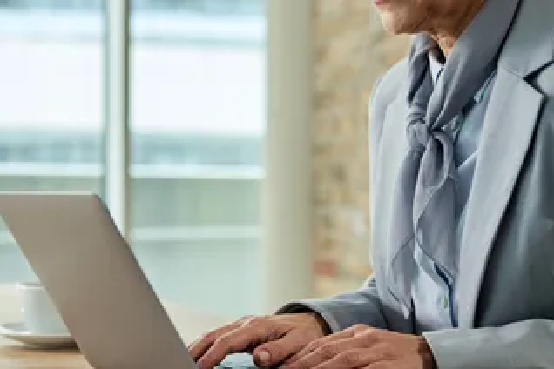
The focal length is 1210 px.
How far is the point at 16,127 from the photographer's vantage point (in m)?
4.29

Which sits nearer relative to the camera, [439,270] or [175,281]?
[439,270]

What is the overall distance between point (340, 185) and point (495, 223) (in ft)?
8.61

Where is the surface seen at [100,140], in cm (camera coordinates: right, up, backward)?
(-66, 17, -448)

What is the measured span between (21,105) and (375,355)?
11.1ft

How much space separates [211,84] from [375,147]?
2.94 meters

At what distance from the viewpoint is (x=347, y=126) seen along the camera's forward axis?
3915 millimetres

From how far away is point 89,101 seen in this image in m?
4.46

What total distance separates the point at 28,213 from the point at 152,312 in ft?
0.79

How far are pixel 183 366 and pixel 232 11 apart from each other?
369 centimetres

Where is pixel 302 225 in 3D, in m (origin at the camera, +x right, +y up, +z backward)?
(0.08, -0.14, -4.13)

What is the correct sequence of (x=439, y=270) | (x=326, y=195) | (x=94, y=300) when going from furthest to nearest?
1. (x=326, y=195)
2. (x=439, y=270)
3. (x=94, y=300)

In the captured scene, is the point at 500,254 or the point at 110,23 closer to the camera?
the point at 500,254

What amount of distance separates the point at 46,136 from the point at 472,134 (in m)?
3.11

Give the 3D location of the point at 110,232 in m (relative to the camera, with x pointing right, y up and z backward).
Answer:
(-0.14, -0.04, -1.04)

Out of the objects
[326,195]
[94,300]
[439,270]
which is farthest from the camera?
[326,195]

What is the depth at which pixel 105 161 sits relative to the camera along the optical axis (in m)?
4.49

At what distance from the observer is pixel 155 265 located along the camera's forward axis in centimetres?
453

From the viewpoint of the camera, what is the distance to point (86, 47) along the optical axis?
445cm

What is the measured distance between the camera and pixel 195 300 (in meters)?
4.55

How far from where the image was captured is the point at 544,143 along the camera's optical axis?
1327 mm

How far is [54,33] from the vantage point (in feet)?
14.4

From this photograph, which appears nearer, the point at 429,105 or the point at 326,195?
the point at 429,105
